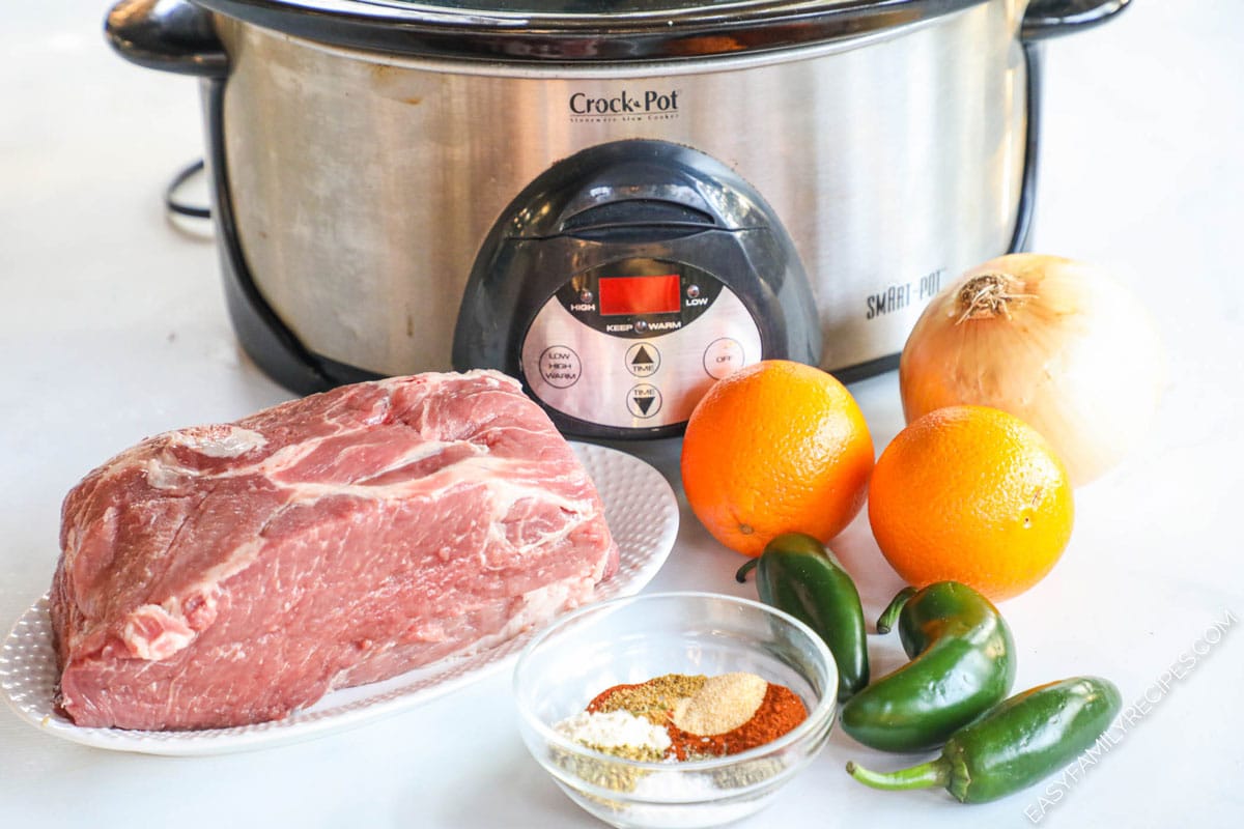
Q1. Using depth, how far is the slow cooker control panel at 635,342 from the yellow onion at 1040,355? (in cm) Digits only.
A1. 16.4

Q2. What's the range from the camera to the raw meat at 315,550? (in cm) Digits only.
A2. 77.1

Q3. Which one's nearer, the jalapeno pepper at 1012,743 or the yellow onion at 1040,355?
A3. jalapeno pepper

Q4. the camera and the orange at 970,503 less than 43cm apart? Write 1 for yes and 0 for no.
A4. 0

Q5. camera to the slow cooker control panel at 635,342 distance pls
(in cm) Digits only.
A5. 89.0

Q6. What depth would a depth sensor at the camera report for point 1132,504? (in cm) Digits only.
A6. 91.0

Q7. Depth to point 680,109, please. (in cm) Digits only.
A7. 86.2

